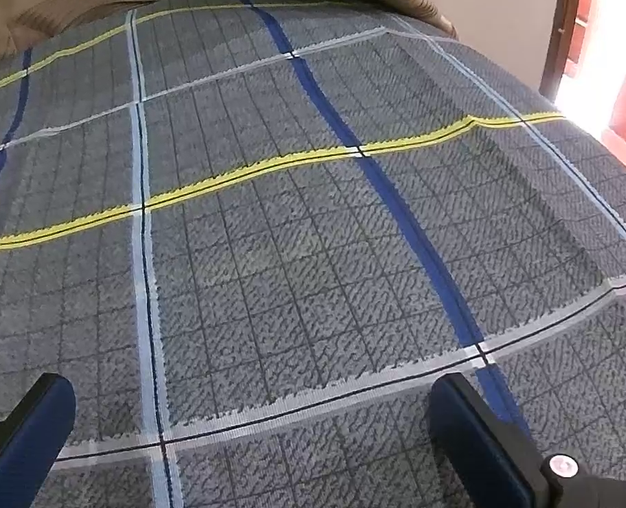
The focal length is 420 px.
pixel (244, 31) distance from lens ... 277 millimetres
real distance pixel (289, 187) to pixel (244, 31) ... 171 millimetres
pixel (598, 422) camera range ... 106 millimetres
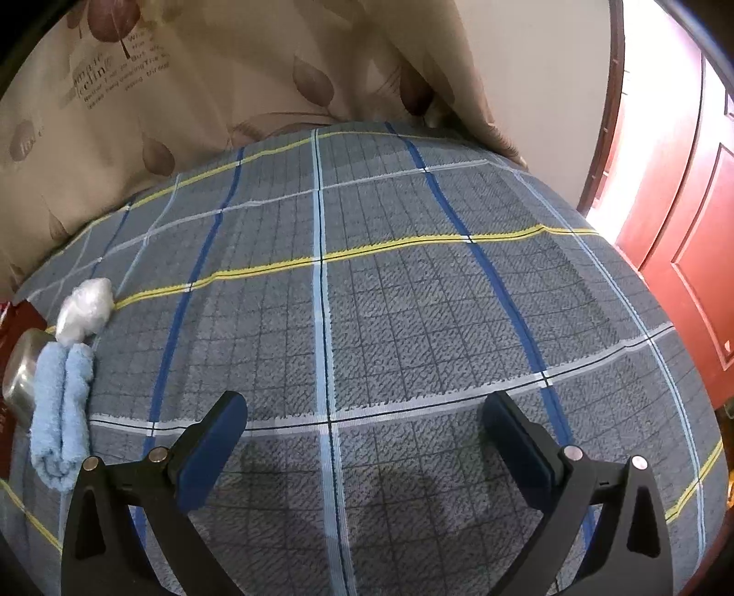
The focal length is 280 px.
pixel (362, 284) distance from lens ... 164 millimetres
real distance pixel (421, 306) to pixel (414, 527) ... 108 millimetres
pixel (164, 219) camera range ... 262 millimetres
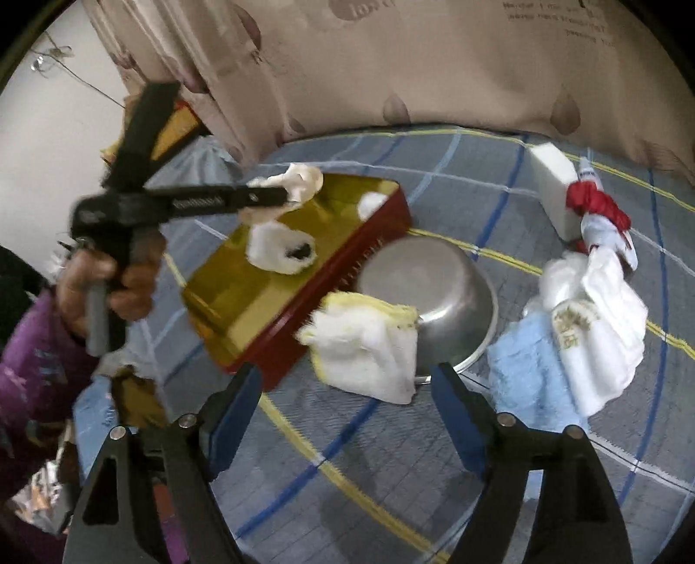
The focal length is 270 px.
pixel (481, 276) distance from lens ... 199 millimetres
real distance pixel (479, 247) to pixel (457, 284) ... 89 millimetres
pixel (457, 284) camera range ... 162 millimetres
